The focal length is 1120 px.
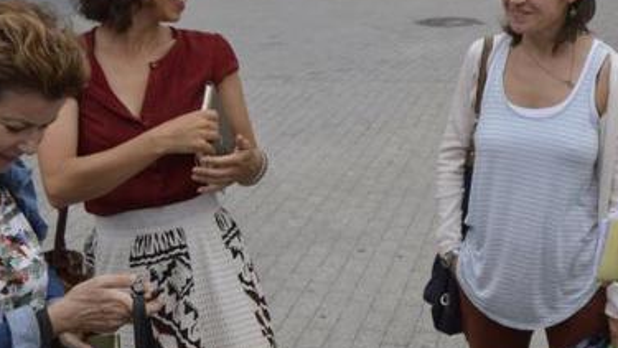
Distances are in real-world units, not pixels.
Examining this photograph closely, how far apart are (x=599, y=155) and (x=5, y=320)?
1.69 meters

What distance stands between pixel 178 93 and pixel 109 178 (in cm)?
32

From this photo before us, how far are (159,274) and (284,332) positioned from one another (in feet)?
8.19

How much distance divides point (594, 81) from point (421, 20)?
11882mm

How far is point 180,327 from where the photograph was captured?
3.05m

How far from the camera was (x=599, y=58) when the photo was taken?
3.23 meters

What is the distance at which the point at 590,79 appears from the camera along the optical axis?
10.5 feet

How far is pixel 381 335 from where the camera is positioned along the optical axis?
540cm

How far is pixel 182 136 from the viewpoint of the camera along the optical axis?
2.88m

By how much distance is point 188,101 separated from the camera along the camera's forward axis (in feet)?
10.1

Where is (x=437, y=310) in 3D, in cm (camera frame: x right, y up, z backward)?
(41, -44, -355)

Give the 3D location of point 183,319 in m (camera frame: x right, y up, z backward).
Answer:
(-0.34, -0.39, -3.06)

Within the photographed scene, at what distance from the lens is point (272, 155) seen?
8.72m

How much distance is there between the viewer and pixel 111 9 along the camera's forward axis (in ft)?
9.96

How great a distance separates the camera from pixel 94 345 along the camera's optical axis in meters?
2.68

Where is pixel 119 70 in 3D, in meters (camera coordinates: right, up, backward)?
(-0.51, 0.28, -3.08)
